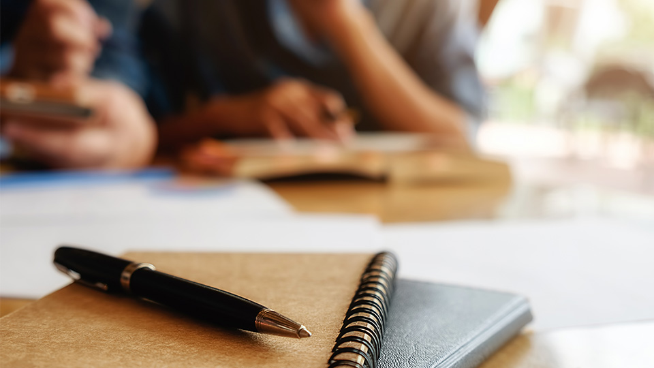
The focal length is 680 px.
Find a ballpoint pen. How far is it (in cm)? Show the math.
Position in the image: (173, 292)
Edge pixels: (54, 255), (310, 334)
Size in the image = √((310 − 54)² + (334 − 255)²) = 268 px
Real size ≈ 12.1 cm
Distance from the camera = focal length × real size ÷ size in the image = 680 × 12.1 ÷ 268 = 30.7 cm
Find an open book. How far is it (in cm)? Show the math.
Position in the image: (345, 160)
Edge pixels: (184, 155), (506, 165)
Size in the image = √((506 − 184)² + (165 − 155)²) = 322 px
Real size ≈ 34.9 cm
Distance from the camera = focal length × real size ÷ size in the image = 680 × 34.9 ÷ 322 = 73.7 cm
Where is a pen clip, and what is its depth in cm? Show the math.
Position in the image: (80, 279)
Edge pixels: (54, 265), (107, 290)
Size in the image = √((107 − 54)² + (290 − 265)²) = 59 px
Real size ≈ 3.0 cm
Distance from the camera = focal length × real size ÷ size in the image = 680 × 3.0 ÷ 59 = 34.6 cm
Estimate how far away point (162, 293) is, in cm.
30.9
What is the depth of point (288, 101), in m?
0.960
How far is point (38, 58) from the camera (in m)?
0.862
